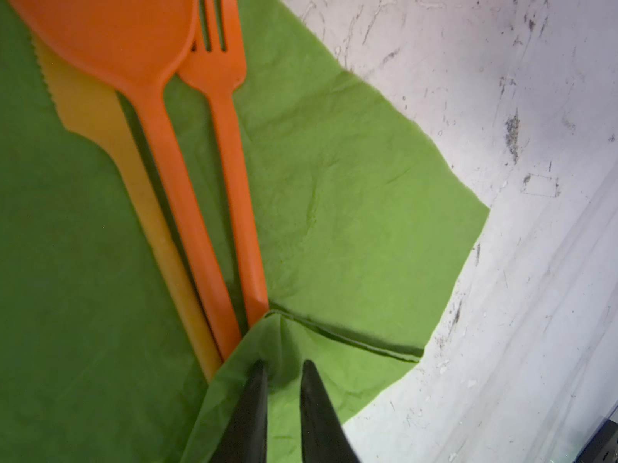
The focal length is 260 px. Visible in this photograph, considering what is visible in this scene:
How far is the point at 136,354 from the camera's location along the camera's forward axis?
7.7 centimetres

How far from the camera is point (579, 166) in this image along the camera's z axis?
22.3cm

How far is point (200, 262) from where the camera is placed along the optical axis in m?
0.077

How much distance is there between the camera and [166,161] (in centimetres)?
7.0

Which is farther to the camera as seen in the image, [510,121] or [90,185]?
[510,121]

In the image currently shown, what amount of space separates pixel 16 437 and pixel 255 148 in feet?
0.342

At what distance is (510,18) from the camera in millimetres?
157

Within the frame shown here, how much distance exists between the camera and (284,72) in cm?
9.0

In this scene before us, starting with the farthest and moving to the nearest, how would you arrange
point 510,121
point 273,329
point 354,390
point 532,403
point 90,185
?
1. point 532,403
2. point 510,121
3. point 354,390
4. point 273,329
5. point 90,185

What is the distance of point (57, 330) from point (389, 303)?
12.5cm

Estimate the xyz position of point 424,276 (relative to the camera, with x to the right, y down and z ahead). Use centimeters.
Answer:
(5.8, 2.2, 13.9)

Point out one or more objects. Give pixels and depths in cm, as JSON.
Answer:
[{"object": "spoon", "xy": [170, 160], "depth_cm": 7.0}]

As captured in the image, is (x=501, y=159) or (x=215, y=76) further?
(x=501, y=159)

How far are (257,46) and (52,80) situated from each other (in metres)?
0.058

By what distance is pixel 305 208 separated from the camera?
0.329 feet

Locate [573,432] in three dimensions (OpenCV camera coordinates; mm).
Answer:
(265, 190, 291)

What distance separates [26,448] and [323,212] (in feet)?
0.370

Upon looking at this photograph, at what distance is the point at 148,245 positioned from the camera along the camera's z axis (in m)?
0.075
